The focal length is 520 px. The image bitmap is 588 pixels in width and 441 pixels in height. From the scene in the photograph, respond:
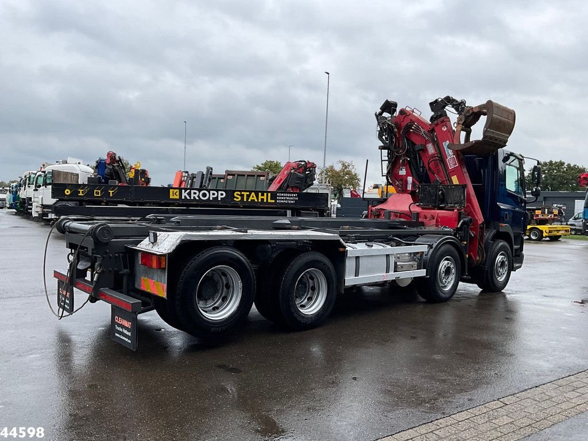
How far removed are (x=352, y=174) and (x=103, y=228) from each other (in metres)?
54.8

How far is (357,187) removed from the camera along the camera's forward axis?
2365 inches

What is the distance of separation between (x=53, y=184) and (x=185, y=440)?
1545 cm

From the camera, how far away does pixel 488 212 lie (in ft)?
32.6

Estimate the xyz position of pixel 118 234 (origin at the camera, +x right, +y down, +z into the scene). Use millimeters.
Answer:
(-1903, 152, 5605)

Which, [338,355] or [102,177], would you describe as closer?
[338,355]

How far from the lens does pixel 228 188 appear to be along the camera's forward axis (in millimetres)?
23688

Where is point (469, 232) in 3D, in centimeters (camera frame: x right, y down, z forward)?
(326, 22, 963)

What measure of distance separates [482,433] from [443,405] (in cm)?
53

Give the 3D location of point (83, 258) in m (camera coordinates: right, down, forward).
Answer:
(-2.45, 0.44, 6.02)

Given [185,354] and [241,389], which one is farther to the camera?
[185,354]

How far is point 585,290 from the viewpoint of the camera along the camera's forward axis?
10.8 m

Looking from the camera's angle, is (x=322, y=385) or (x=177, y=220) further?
(x=177, y=220)

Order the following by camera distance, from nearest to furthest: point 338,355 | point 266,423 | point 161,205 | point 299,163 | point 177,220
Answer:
1. point 266,423
2. point 338,355
3. point 177,220
4. point 161,205
5. point 299,163

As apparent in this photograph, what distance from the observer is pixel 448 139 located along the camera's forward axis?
9859mm

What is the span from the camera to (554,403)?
14.6 feet

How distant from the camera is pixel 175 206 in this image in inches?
725

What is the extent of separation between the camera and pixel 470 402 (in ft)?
14.5

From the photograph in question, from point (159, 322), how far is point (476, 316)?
466 cm

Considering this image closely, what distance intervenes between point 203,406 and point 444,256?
5.57 meters

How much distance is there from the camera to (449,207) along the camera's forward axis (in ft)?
32.2

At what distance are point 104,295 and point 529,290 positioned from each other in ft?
27.9

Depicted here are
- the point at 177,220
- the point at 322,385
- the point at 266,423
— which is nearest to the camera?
the point at 266,423
